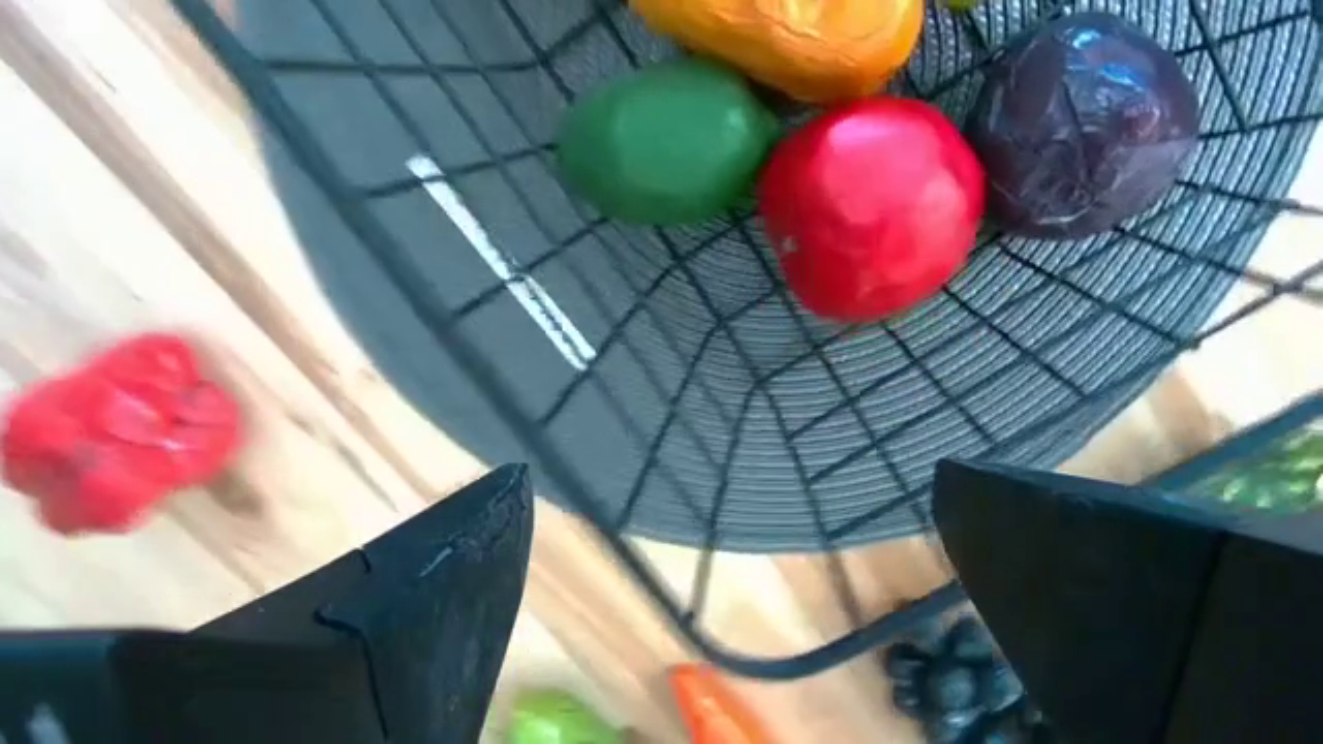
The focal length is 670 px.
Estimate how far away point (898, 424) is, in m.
0.272
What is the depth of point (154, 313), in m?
0.265
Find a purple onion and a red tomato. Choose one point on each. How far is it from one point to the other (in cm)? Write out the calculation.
Purple onion: pixel (1086, 125), depth ≈ 18.6 cm
Red tomato: pixel (879, 197), depth ≈ 18.2 cm
Gap in the image plane ≈ 6.3 cm
Depth gap = 18.6 − 18.2 = 0.4 cm
Straight-line distance = √(gap in the image plane² + depth gap²) = √(6.3² + 0.4²) = 6.3 cm
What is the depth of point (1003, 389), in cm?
26.6
